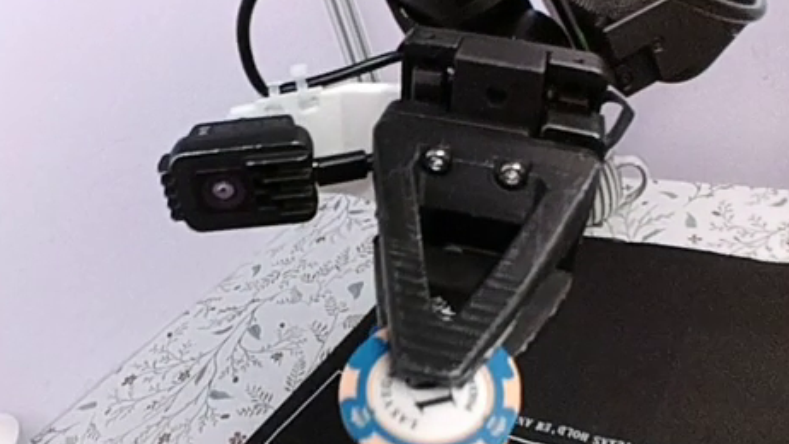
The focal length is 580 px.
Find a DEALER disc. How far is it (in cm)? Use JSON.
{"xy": [441, 432], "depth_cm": 11.3}
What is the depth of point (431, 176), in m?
0.16
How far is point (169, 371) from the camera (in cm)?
60.5
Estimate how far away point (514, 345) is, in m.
0.14
